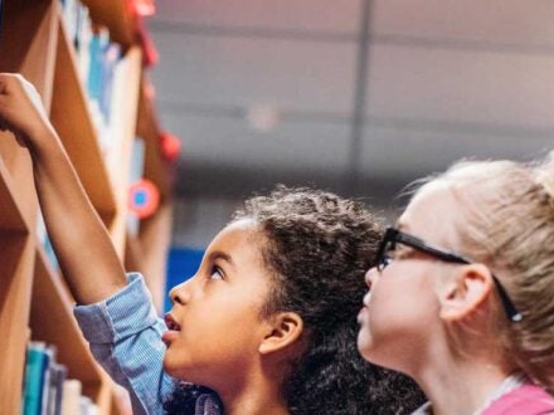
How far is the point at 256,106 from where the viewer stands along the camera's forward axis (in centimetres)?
522

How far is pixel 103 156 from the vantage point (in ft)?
10.8

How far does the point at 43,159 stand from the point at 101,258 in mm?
194

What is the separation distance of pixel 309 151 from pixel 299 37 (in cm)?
114

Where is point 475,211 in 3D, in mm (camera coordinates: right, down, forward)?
(216, 5, 1745)

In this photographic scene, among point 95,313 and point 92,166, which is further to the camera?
point 92,166

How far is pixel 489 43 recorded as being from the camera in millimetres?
4595

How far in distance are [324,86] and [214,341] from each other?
9.46ft

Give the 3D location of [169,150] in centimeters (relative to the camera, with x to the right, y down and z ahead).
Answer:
(-31, -17, 464)

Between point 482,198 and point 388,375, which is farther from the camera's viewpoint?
point 388,375

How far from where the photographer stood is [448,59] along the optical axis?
4.74 metres

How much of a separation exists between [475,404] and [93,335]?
716 mm

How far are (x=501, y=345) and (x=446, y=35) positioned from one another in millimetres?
2913

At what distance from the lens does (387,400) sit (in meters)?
2.21

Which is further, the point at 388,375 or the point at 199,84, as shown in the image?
the point at 199,84

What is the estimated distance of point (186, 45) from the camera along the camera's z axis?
470cm

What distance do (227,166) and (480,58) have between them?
1.46m

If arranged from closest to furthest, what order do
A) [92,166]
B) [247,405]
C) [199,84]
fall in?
[247,405]
[92,166]
[199,84]

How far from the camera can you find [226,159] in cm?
582

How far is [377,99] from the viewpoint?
512 centimetres

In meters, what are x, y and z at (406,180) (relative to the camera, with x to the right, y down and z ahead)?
(0.48, -0.10, 5.95)

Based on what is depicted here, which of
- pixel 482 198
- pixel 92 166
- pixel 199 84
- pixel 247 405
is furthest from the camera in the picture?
pixel 199 84

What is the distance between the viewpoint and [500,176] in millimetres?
1755
